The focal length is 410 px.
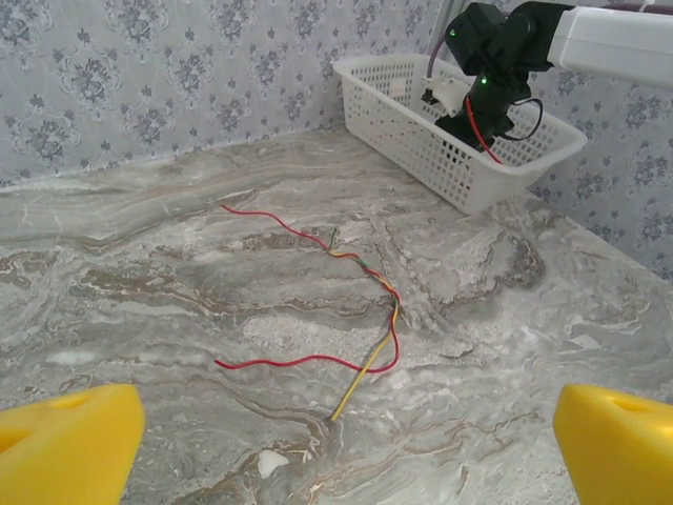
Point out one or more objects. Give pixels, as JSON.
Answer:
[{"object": "yellow cable", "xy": [368, 366]}]

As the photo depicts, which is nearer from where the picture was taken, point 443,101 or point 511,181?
point 511,181

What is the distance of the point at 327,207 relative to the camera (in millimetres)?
539

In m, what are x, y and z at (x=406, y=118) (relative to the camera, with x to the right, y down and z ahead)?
(0.088, -0.184, 0.563)

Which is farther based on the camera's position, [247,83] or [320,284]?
[247,83]

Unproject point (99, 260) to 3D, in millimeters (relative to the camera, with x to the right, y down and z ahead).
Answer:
(-238, 7, 403)

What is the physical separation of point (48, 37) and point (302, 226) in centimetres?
32.4

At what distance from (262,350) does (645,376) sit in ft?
1.319

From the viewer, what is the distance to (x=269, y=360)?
0.360m

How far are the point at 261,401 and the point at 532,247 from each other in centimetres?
42.3

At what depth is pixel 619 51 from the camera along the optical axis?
1.253 feet

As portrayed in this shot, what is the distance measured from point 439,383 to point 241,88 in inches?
18.65

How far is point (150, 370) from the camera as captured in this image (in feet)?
1.088

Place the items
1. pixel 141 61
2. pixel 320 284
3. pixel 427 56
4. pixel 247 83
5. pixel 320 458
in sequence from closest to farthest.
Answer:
pixel 320 458
pixel 320 284
pixel 141 61
pixel 247 83
pixel 427 56

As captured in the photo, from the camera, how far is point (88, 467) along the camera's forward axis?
76 millimetres

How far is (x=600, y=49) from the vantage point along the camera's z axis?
15.48 inches

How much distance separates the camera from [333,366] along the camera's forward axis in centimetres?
36.9

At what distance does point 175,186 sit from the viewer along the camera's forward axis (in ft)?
1.672
